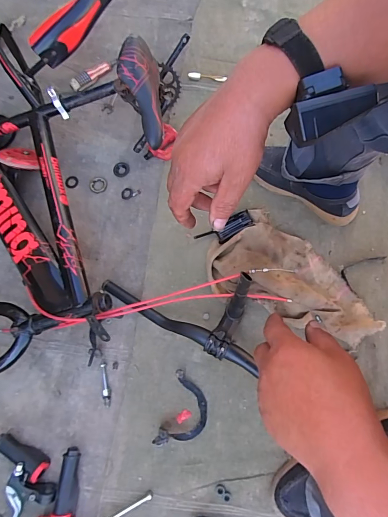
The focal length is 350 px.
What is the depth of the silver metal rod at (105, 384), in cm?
66.5
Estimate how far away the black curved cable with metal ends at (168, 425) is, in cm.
63.9
